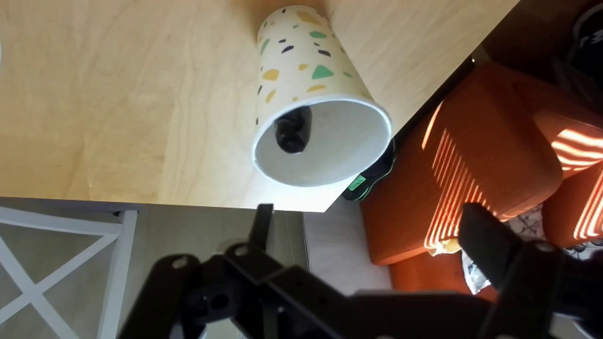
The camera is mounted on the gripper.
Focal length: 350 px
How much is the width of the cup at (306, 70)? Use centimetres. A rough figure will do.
That'd be about 7 centimetres.

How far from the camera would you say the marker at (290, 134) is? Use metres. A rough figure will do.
Roughly 0.17 metres.

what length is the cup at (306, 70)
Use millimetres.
I make the cup at (306, 70) about 114 millimetres.

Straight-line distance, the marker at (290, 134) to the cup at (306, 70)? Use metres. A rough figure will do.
Roughly 0.05 metres.

